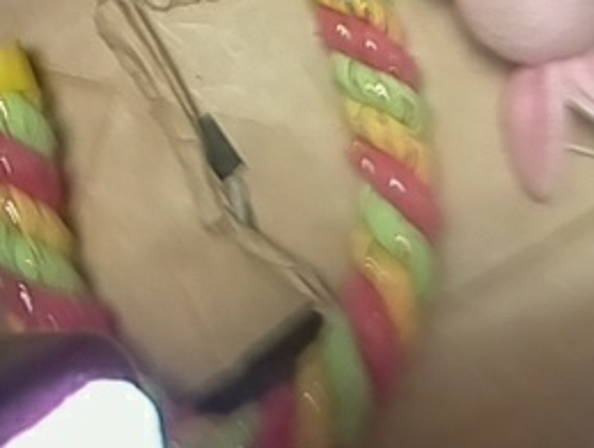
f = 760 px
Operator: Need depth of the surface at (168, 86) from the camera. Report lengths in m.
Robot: 0.181 m.
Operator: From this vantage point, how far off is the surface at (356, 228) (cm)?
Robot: 18.0 cm.
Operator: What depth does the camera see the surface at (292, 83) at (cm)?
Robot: 18.1 cm.
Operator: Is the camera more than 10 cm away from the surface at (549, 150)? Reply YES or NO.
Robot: YES.
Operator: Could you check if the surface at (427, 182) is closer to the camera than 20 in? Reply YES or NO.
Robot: YES.
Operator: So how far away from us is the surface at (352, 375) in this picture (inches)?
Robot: 6.6 in.
